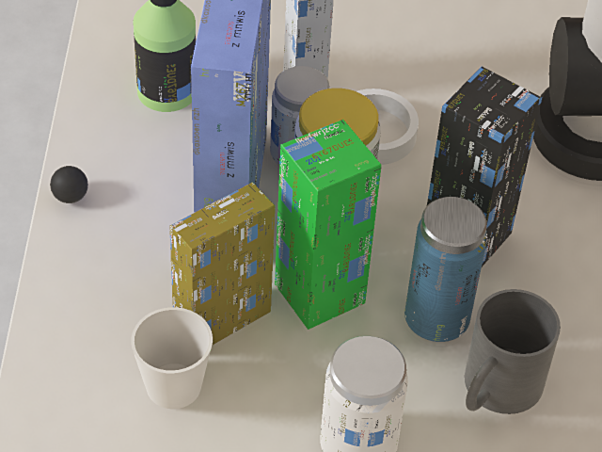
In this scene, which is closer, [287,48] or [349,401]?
[349,401]

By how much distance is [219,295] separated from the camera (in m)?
1.47

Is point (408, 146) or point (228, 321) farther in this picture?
point (408, 146)

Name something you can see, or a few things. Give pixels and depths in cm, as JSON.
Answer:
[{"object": "jar", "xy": [364, 396], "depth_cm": 133.4}]

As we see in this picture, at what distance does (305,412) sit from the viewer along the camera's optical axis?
147.3 centimetres

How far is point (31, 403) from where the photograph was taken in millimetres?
1467

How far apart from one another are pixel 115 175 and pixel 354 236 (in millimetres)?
326

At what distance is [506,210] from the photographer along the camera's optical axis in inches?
61.69

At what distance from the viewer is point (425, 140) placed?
171.1 centimetres

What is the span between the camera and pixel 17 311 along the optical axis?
153.7 cm

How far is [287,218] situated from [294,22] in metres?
0.28

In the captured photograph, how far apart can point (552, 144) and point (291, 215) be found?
36.4cm

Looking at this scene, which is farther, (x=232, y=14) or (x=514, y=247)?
(x=514, y=247)

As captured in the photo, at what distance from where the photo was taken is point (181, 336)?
147.3cm

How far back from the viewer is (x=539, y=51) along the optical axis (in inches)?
71.34

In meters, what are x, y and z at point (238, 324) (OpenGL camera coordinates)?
(-0.062, -0.097, -1.524)

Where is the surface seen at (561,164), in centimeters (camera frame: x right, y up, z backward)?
(28.4, 6.7, -167.9)

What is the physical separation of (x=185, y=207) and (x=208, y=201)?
12.2cm
